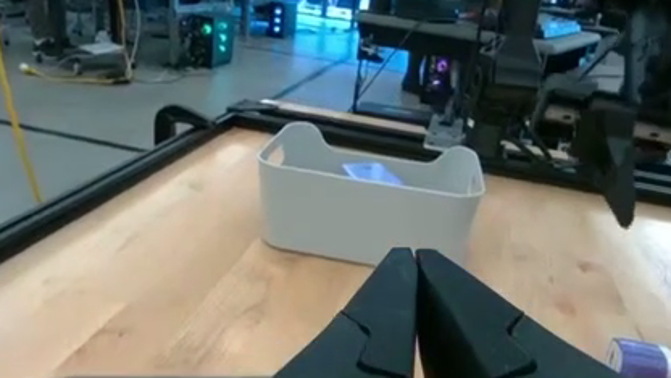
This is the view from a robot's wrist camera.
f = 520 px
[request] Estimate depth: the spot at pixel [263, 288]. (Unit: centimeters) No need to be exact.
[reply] Roughly 42 centimeters from the viewpoint.
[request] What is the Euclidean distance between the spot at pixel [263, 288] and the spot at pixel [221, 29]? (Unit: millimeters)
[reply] ~4261 millimeters
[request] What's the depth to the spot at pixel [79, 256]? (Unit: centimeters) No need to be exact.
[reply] I'd estimate 43 centimeters.
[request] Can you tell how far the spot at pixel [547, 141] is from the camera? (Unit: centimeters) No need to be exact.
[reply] The depth is 39 centimeters.
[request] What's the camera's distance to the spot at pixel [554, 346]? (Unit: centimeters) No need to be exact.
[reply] It's about 6 centimeters away.
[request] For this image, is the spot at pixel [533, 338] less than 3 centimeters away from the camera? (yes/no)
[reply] no
